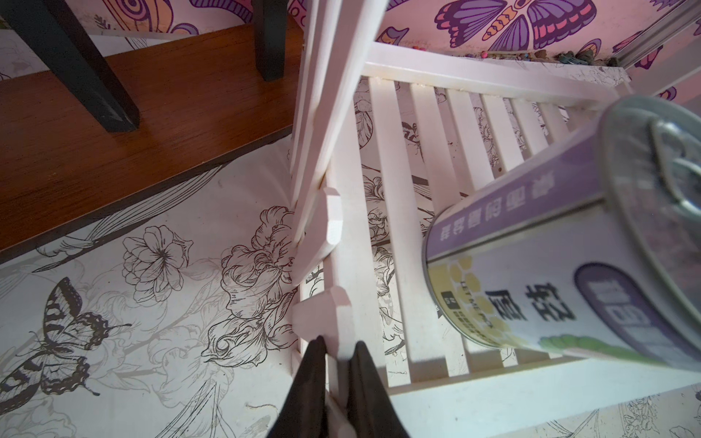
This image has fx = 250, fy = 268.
Of the two, the surface at <615, 203> and the surface at <143, 100>, the farther is the surface at <143, 100>.
From the camera's viewpoint, the farther of the surface at <219, 154> and the surface at <455, 271> is the surface at <219, 154>.
The camera sees the surface at <360, 300> at a depth of 0.113 meters.
The distance from the camera to the surface at <489, 230> is 0.090 meters.
Looking through the camera, the surface at <277, 29> is about 0.239 meters away.
The surface at <455, 271> lies at a distance from the surface at <219, 154> of about 0.233 meters.
